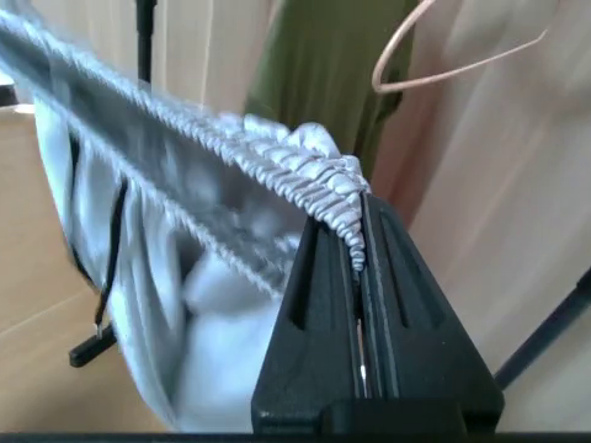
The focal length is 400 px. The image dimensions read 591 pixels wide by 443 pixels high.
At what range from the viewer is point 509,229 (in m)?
0.63

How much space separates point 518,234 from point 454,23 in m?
0.34

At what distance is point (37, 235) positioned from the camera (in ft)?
3.75

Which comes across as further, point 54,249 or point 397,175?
point 54,249

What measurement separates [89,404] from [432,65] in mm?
938

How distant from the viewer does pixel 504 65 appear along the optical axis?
0.52 m

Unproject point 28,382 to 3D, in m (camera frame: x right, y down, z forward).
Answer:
(-0.573, 0.347, 0.881)

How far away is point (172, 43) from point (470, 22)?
566 millimetres

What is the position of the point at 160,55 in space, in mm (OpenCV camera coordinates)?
(-279, -345, 843)

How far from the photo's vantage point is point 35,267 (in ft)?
3.50

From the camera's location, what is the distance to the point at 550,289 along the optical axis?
63.7 centimetres

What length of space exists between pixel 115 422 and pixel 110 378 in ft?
0.32

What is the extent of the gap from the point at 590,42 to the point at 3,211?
1.42 meters

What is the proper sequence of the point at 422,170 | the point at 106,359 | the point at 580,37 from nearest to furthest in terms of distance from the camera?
the point at 580,37, the point at 422,170, the point at 106,359

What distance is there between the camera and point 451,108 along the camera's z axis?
1.924ft

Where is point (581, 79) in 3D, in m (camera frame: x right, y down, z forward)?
(0.369, -0.183, 0.481)

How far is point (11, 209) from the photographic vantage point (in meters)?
1.20

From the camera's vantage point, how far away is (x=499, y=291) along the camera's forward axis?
0.69 m

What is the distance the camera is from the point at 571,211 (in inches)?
22.15

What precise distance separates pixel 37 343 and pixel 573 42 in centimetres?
116.2

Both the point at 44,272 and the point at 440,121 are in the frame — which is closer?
the point at 440,121

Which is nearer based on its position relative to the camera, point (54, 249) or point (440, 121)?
point (440, 121)

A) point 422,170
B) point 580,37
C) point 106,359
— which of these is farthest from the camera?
point 106,359
